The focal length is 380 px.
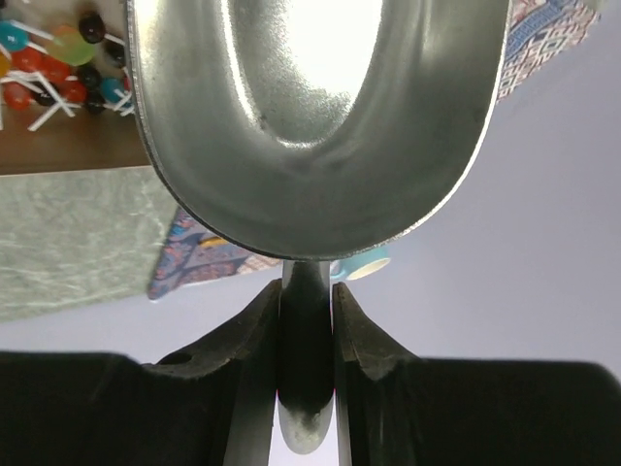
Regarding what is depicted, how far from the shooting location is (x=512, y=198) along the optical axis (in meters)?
0.539

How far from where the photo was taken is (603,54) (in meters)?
0.440

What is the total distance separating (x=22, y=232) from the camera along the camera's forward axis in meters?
0.358

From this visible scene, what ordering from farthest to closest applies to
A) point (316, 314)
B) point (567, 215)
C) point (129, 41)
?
point (567, 215) → point (316, 314) → point (129, 41)

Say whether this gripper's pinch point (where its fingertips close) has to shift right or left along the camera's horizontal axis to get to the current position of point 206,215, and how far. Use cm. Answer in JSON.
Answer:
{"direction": "left", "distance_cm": 2.2}

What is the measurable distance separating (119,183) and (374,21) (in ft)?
1.057

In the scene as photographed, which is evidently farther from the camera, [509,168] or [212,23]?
[509,168]

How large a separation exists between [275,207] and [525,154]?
1.706 ft

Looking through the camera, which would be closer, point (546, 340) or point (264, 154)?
point (264, 154)

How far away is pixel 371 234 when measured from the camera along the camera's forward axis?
0.336ft

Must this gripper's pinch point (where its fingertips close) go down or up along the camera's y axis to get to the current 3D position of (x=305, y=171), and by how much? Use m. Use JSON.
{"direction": "up", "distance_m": 0.036}

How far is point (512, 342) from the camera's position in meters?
0.550

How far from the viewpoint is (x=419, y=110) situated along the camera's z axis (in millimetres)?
102

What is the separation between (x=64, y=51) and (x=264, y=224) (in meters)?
0.199

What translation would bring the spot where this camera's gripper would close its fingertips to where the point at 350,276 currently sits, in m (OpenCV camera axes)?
(0.062, 0.059, 0.511)

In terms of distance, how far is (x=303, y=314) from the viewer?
0.100 meters

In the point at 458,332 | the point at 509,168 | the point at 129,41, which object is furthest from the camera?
the point at 458,332

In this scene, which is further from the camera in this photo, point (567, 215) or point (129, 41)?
point (567, 215)

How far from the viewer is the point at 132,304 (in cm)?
64.5

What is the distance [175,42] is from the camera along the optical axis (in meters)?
0.088

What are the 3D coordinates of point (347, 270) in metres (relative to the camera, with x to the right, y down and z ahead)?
(0.050, 0.065, 0.638)

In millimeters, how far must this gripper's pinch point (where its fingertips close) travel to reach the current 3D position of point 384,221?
56

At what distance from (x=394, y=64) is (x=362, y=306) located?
2.327 feet

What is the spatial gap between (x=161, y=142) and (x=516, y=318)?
577 mm

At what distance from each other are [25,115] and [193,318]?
51.3 centimetres

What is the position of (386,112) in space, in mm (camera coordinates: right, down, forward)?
(19, -34, 108)

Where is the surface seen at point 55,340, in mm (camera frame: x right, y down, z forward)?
(-396, 164, 570)
